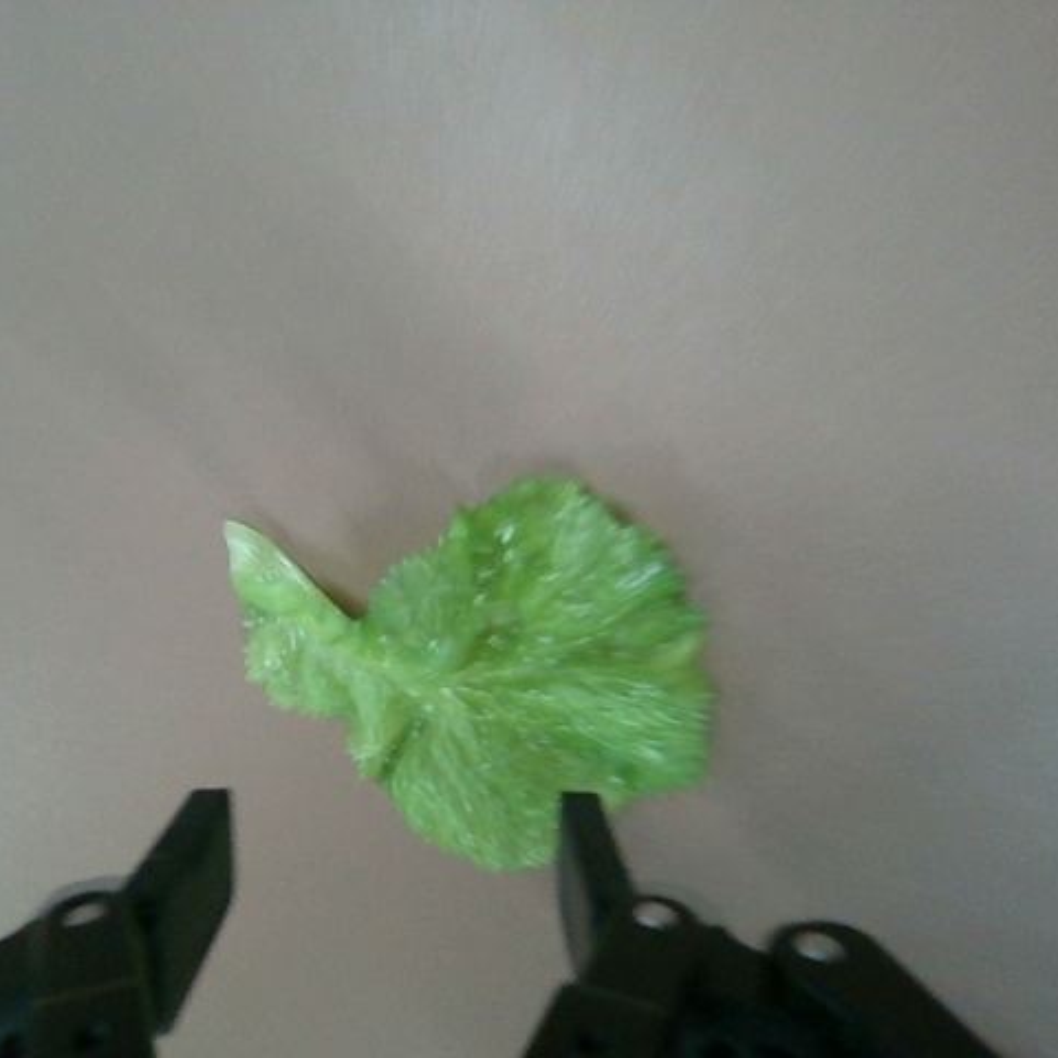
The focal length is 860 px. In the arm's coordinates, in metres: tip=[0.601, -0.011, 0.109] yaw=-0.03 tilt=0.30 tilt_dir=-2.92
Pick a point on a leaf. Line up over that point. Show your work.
Leaf: at (508, 673)
Where the gripper would land: (514, 679)
Offset right in the picture: about -0.002 m
Offset up in the picture: about 0.002 m
Picture right, in the arm's axes = (cos(yaw), sin(yaw)) = (cos(-0.03), sin(-0.03)) = (1.000, -0.030)
Picture up, in the arm's axes = (-sin(yaw), cos(yaw)) = (0.030, 1.000)
Move = offset right * picture right + offset up * picture up = -0.002 * (1.000, -0.030) + 0.002 * (0.030, 1.000) = (-0.002, 0.002) m
New position = tip + move = (0.601, -0.011) + (-0.002, 0.002) = (0.599, -0.009) m
Distance to move = sqrt((-0.002)^2 + 0.002^2) = 0.003 m
Lined up before moving (within 0.02 m)? 0.003 < 0.02, so yes
